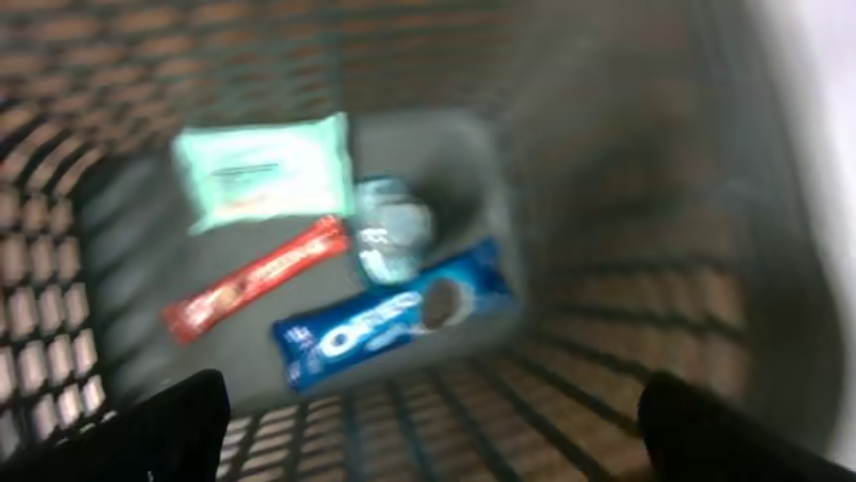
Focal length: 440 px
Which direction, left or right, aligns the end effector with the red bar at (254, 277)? Left
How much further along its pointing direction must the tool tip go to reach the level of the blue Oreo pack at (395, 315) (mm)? 227 mm
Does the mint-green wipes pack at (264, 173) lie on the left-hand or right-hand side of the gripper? Left
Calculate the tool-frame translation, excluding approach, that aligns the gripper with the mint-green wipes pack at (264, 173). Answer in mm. Left: 135 mm / down: 33 mm
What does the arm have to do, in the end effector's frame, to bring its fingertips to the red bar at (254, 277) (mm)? Left: 147 mm / down: 114 mm / forward: 240 mm
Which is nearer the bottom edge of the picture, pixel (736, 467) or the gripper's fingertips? Pixel (736, 467)
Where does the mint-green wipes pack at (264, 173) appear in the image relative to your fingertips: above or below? Above
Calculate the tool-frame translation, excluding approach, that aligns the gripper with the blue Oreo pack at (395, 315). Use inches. Left: 1.2 in / down: 5.6 in
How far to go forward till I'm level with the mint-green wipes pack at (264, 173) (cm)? 26.9 cm
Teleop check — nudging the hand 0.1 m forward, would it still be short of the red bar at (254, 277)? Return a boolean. True
